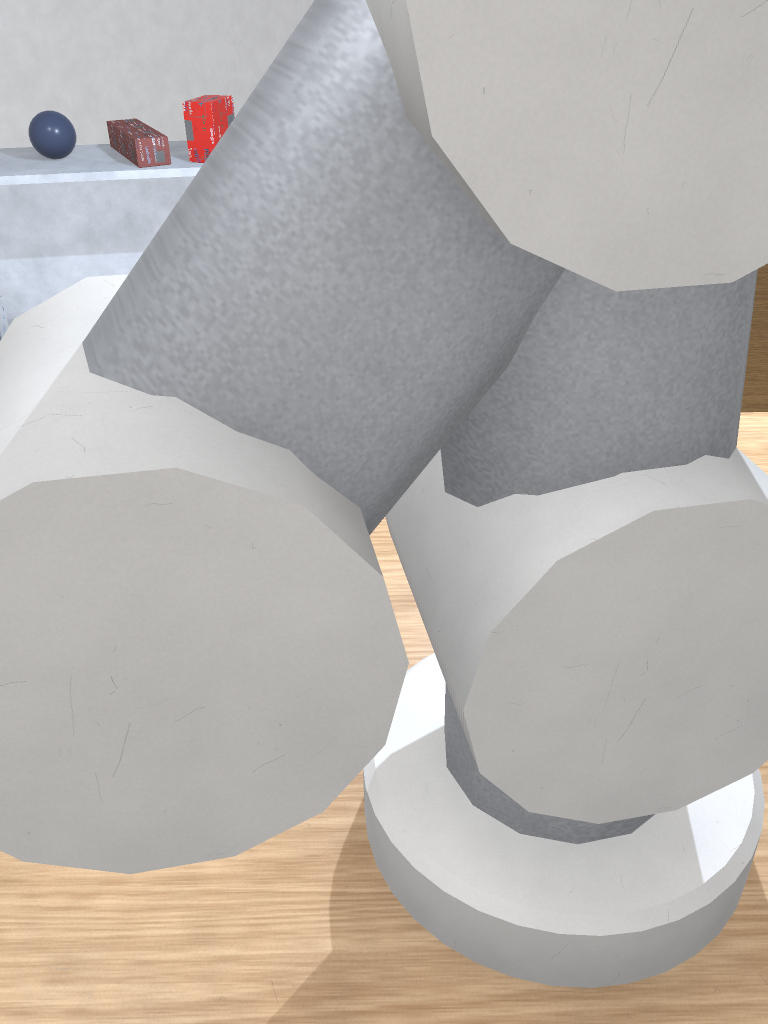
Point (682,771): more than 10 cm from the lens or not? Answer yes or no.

Yes.

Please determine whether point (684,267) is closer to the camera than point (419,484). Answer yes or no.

Yes.

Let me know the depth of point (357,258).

17.1 cm.

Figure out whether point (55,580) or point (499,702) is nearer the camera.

Point (55,580).

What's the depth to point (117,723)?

18.4 cm.

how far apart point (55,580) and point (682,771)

17.7 cm.

